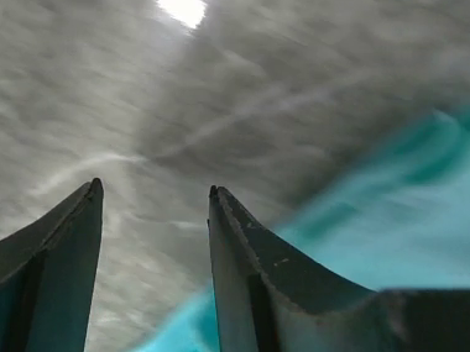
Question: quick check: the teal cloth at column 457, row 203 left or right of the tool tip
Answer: From what I can see, right.

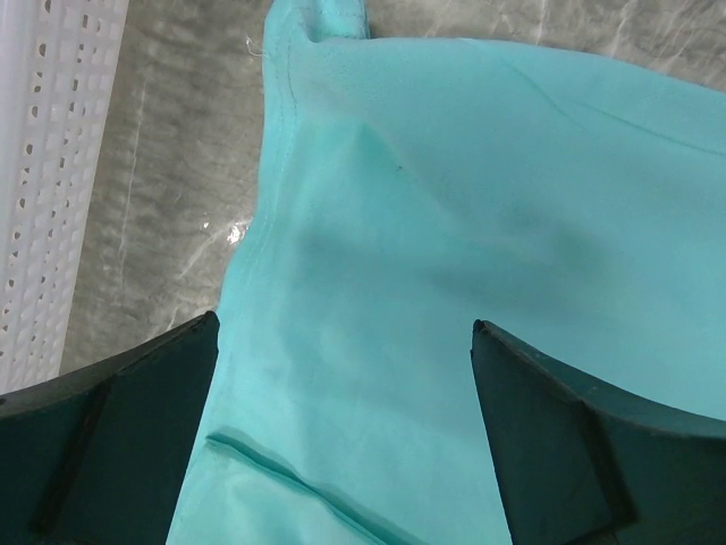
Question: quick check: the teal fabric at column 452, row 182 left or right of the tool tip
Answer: From what I can see, right.

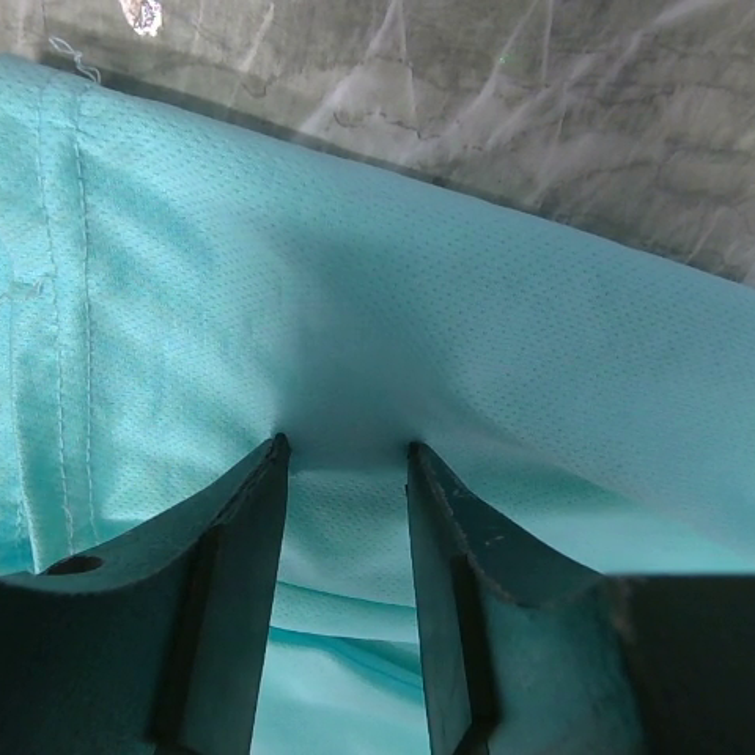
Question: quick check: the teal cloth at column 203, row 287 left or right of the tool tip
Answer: From what I can see, left.

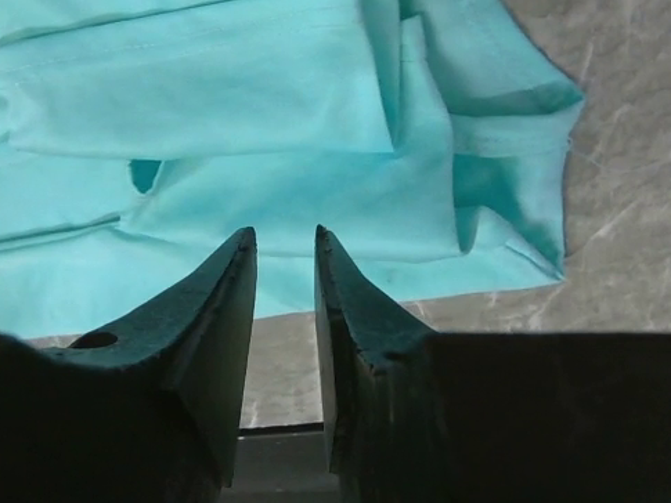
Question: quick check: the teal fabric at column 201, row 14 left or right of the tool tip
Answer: From what I can see, left.

